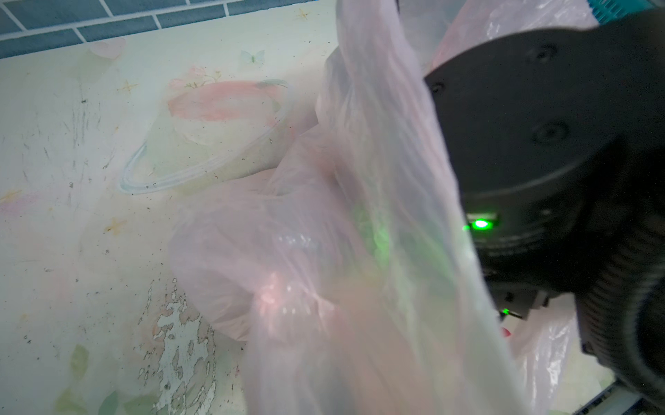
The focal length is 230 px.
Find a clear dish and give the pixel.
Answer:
(143, 172)

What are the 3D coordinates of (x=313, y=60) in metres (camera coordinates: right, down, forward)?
(-0.019, -0.266, 0.404)

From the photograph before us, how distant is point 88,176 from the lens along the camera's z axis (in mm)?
295

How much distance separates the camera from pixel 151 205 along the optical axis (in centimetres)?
28.9

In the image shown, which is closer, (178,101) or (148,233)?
(148,233)

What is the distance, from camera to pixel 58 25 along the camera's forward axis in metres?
0.370

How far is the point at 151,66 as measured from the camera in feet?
1.210

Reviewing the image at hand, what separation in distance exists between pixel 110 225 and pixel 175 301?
122 millimetres

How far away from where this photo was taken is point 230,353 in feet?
0.789

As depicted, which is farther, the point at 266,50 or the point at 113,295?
the point at 266,50

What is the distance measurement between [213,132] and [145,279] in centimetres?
19.8

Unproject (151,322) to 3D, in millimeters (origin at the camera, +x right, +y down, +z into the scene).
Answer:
(-182, 96, 244)

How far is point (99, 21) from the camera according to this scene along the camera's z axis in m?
0.387

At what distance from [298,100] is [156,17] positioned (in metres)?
0.307

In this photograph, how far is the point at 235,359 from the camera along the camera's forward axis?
0.784ft

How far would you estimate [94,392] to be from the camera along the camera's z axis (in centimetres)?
22.0

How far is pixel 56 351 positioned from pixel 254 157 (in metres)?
0.280

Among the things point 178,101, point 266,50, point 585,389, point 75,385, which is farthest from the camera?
point 266,50
